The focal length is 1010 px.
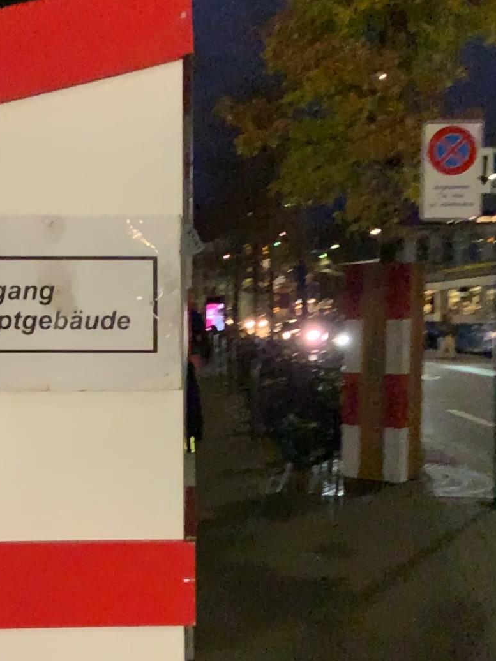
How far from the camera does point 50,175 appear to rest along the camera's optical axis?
67.6 inches

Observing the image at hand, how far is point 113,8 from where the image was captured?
66.9 inches

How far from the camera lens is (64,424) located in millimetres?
1729

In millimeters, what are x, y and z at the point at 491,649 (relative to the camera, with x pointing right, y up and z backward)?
(1087, -1431, -4591)

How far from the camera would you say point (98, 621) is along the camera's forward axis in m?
1.71

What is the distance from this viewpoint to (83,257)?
66.7 inches

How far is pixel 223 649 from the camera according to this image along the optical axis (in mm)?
4572

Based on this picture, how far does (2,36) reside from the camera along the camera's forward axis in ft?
5.52

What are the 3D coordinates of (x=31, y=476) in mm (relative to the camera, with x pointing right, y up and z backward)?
(-373, -253, -1722)

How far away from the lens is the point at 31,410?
1725mm

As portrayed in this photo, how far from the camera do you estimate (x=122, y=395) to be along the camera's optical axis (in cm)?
174
